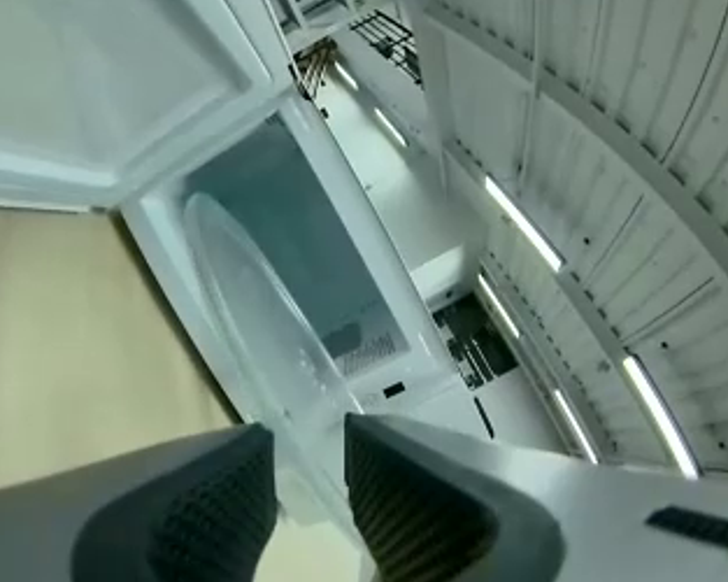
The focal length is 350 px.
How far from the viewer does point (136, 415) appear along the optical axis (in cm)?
25.2

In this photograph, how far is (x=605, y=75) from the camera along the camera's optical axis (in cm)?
185.7

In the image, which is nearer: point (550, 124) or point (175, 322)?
point (175, 322)

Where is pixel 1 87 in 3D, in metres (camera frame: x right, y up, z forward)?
(-0.183, 0.100, 0.102)

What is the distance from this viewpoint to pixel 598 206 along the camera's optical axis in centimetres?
273.9

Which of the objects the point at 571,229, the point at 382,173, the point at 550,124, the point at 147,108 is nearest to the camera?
the point at 147,108

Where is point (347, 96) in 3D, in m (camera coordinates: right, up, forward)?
(-0.169, 2.692, 4.424)

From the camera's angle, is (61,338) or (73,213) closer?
(61,338)

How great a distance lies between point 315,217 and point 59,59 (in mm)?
475

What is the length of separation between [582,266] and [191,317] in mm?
4034

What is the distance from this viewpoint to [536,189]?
3570 mm

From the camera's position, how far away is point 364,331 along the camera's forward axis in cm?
49.4

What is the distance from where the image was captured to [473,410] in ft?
1.165

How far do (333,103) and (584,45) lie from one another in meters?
3.382

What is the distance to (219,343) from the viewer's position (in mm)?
357

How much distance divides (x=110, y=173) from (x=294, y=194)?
342 mm

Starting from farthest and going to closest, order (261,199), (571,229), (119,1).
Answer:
(571,229)
(261,199)
(119,1)

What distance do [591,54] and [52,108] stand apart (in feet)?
9.172

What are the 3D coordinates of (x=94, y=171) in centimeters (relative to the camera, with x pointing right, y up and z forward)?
(-22.8, 9.9, 23.4)

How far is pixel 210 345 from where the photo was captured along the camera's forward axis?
1.160ft

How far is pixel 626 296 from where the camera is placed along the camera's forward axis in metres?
2.992

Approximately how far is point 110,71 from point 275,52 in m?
0.121

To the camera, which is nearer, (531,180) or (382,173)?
(531,180)
